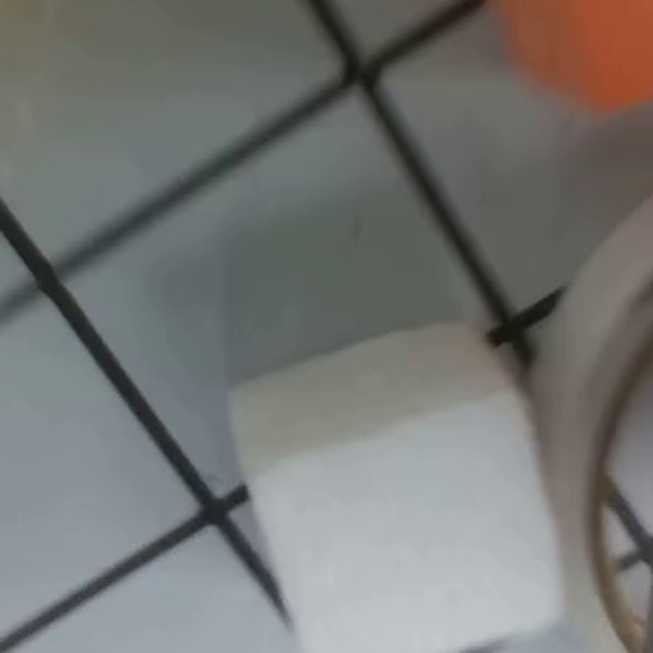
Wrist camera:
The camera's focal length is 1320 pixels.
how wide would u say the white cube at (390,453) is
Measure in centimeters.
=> 3.3 cm wide.
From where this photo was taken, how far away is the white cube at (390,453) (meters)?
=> Somewhere near 0.155 m.
